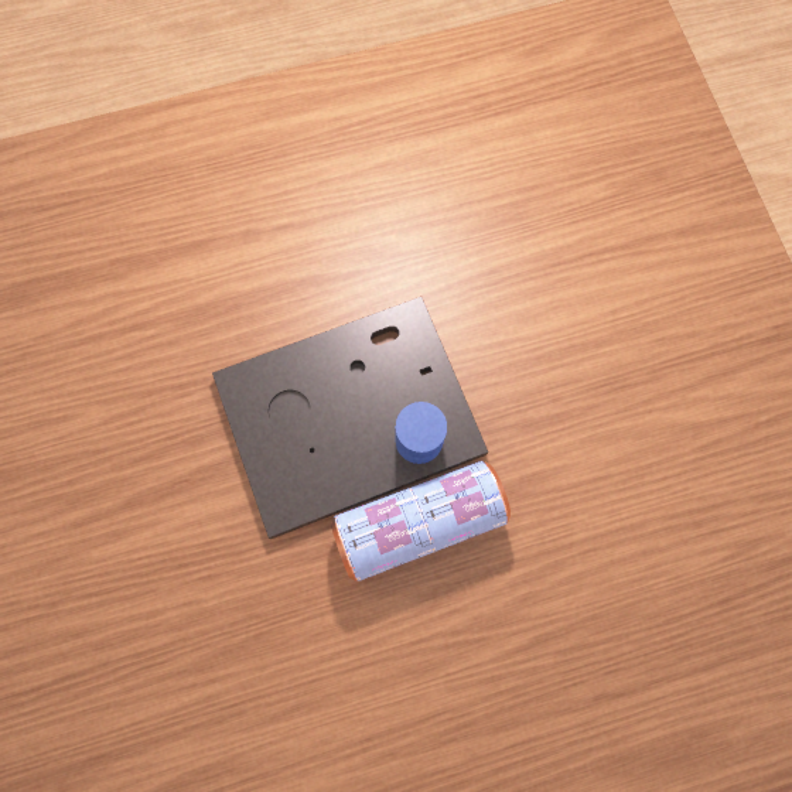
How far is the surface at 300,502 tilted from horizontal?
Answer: about 0°
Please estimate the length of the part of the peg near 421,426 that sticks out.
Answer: about 2.0 in
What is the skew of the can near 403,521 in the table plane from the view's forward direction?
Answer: about 69°
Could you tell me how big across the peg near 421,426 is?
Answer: about 1.5 in
